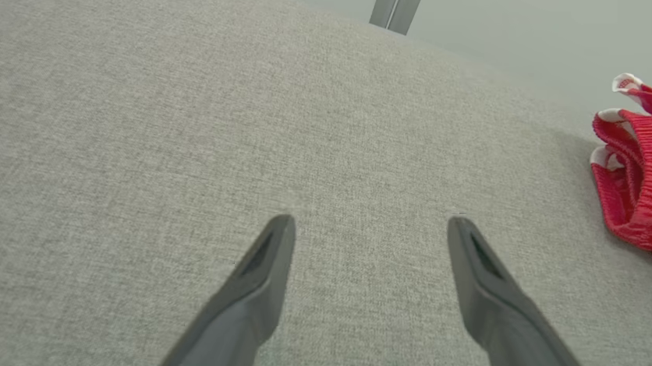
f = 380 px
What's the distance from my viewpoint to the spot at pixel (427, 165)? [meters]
approximately 0.226 meters
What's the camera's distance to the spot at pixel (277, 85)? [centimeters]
approximately 24.5 centimeters
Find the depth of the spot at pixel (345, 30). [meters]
approximately 0.345 meters
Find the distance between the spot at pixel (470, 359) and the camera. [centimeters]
approximately 15.0 centimeters
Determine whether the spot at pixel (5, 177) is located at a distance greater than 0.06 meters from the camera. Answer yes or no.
yes
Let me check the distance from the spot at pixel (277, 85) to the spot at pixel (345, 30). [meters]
approximately 0.134 meters
